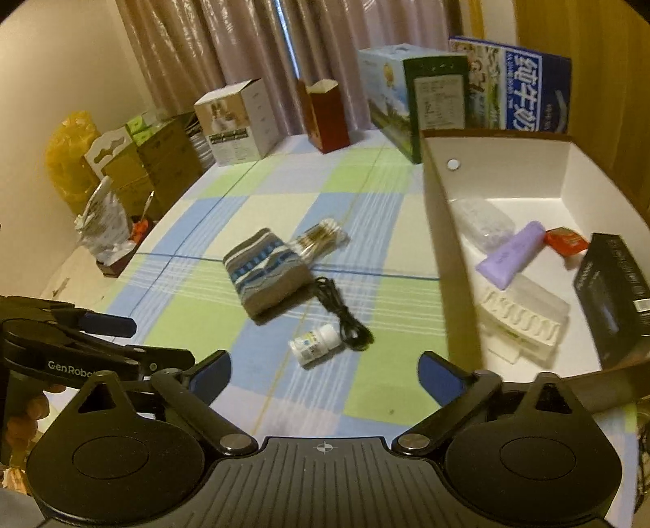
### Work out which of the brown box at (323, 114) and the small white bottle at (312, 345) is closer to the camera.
The small white bottle

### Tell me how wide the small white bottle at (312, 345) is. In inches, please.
1.1in

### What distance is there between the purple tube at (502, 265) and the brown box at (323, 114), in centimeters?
45.2cm

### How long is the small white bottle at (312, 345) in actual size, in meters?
0.048m

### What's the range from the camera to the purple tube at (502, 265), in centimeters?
30.9cm

